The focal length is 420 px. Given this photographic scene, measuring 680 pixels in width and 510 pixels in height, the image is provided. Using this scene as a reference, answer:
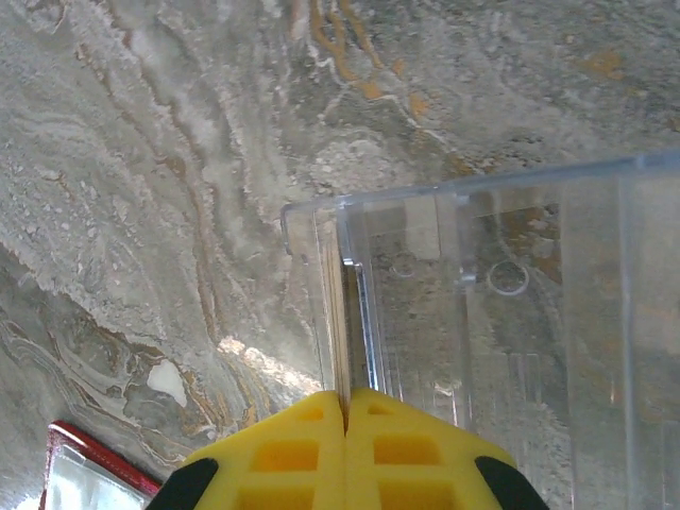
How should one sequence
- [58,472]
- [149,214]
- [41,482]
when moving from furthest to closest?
[41,482] > [58,472] > [149,214]

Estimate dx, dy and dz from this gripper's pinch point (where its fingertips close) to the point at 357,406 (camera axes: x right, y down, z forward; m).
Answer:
(0.002, -0.005, -0.011)

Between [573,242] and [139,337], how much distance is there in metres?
0.169

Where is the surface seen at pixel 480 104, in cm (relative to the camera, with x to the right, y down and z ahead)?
(4.0, -4.3, 11.7)

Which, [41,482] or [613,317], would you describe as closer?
[613,317]

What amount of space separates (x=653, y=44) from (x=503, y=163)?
0.044 m

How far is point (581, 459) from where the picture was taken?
124 mm

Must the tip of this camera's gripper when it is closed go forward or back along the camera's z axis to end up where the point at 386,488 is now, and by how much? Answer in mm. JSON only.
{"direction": "back", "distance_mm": 36}

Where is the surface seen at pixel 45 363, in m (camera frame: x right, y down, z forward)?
(-0.147, 0.054, 0.204)

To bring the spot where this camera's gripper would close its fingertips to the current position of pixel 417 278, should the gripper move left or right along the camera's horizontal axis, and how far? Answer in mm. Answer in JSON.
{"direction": "right", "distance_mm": 23}

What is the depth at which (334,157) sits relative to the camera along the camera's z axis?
5.31 inches

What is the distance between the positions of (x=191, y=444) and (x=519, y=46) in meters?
0.191

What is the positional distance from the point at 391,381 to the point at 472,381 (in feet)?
0.087

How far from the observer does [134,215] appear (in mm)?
168

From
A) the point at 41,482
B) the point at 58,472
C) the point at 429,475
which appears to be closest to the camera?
the point at 429,475

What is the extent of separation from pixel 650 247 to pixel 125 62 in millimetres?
185

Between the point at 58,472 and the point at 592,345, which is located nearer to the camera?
the point at 592,345

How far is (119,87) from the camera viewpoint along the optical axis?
160 mm

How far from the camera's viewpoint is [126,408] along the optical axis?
18.9 centimetres

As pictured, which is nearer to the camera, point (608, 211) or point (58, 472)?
point (608, 211)

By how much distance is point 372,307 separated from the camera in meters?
0.139

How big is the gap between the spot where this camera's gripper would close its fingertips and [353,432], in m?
0.022

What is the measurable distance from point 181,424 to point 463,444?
0.491ft

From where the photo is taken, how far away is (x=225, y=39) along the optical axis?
141 mm

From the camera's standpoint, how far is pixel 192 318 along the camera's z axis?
0.546ft

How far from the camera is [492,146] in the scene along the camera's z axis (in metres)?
0.118

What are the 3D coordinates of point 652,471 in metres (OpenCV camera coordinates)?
(0.089, 0.062, 0.118)
